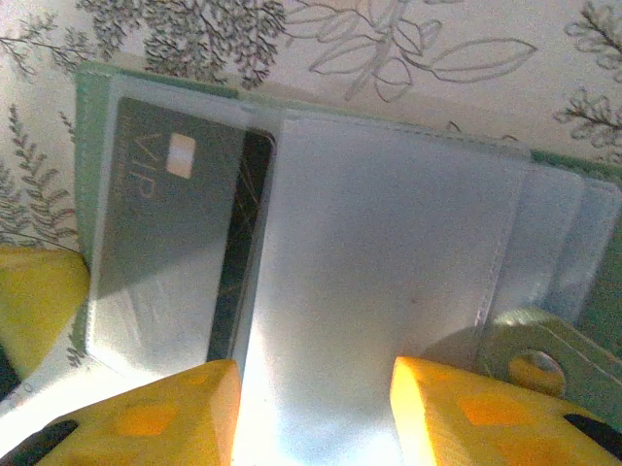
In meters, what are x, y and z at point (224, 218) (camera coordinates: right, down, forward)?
(-0.024, -0.004, 0.102)

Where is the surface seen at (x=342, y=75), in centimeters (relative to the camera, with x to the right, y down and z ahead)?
(0.7, -3.9, 9.4)

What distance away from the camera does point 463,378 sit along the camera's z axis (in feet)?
0.252

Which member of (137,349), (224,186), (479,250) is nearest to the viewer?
(479,250)

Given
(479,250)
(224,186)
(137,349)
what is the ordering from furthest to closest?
(137,349)
(224,186)
(479,250)

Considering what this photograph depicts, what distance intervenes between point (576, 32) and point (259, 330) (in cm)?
9.8

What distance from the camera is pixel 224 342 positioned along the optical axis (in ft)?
0.355

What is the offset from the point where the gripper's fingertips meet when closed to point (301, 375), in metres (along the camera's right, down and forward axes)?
(-0.004, 0.002, 0.006)

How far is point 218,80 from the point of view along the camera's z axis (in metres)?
0.108

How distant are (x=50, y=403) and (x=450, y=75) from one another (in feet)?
0.657

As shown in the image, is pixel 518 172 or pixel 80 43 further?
pixel 80 43

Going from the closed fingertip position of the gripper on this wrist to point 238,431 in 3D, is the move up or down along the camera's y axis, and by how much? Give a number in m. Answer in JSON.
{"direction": "down", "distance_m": 0.022}

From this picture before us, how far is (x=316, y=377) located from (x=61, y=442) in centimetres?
5.7

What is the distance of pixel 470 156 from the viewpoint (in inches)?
3.07

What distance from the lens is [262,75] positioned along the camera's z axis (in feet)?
0.336

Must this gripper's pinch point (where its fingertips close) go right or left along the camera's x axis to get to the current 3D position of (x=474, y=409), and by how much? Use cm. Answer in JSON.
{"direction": "right", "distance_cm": 2.9}

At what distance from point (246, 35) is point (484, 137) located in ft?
0.223

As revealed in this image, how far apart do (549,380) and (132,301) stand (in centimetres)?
11.7

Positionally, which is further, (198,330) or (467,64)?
(198,330)

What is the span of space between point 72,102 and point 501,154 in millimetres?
139

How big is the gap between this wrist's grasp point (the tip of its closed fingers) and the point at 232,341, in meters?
0.028

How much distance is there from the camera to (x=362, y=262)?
0.089m

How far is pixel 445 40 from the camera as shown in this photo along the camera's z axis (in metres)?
0.084

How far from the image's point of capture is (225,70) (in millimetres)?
107

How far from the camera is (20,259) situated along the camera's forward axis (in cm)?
11.9

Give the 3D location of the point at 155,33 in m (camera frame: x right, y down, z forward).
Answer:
(-0.048, -0.061, 0.115)
